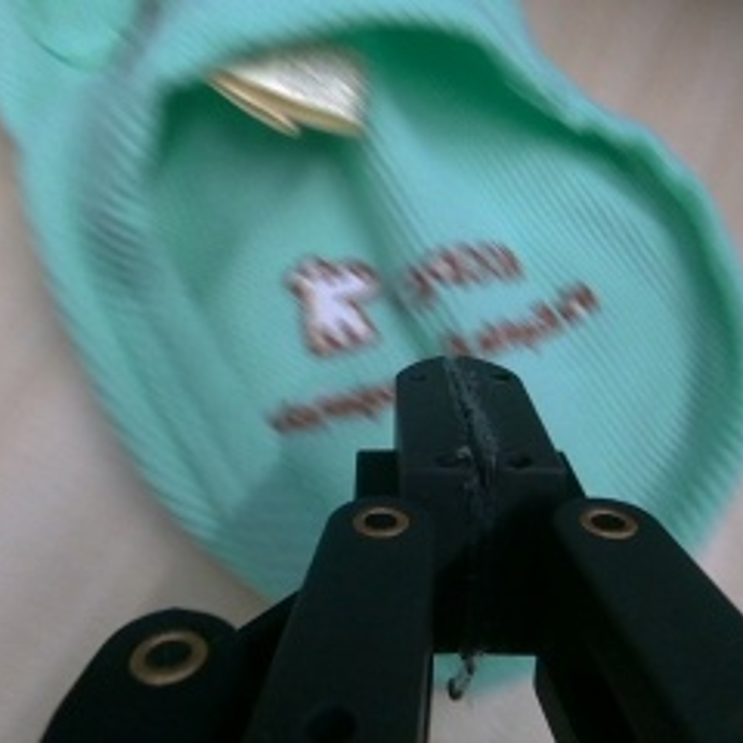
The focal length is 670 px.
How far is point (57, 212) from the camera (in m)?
0.14
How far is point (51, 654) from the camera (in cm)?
12.1
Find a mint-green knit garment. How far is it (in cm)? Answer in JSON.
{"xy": [270, 264], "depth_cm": 15.7}
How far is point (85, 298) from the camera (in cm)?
13.8
